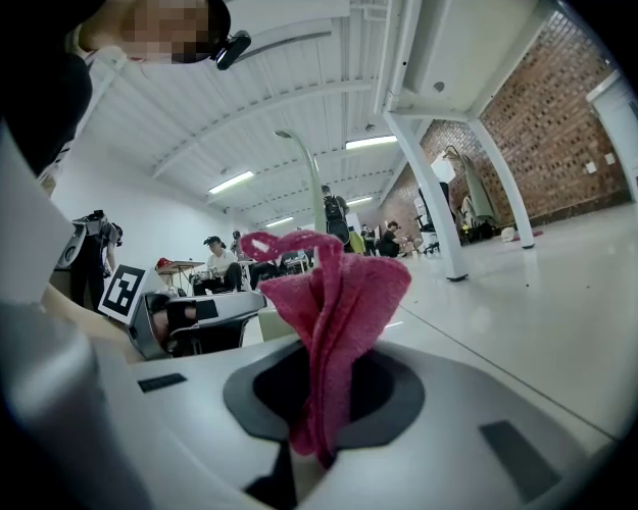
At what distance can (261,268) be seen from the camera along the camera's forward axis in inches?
124.79

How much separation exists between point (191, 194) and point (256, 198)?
1987 millimetres

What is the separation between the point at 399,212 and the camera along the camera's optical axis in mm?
4901

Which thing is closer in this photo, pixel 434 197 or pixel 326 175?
pixel 434 197

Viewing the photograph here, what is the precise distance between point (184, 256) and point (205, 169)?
6.717 feet

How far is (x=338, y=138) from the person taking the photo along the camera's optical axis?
9.911ft

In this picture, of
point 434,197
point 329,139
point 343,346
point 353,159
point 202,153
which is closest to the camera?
point 343,346

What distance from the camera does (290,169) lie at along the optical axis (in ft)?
11.759

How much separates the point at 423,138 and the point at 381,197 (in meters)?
3.487

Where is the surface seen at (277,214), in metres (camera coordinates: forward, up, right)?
(6.304, 1.708, -1.775)

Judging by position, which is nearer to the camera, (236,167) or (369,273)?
(369,273)

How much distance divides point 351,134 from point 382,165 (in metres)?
1.911

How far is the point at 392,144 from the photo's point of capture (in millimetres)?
3328

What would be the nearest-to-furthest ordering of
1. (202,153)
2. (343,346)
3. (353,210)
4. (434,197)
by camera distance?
1. (343,346)
2. (434,197)
3. (202,153)
4. (353,210)

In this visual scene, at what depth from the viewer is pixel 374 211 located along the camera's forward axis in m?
6.337

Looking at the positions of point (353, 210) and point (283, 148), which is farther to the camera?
point (353, 210)

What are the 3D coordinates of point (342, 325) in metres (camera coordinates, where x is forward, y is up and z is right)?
(0.072, -0.035, 0.012)

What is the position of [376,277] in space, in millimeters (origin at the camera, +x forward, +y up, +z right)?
(73, -11, 28)

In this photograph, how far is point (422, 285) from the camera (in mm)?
508

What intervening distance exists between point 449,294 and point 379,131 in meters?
4.071

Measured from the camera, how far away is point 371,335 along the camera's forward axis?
72 mm

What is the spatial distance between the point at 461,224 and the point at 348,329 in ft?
9.107

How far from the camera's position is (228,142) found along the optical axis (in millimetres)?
2404
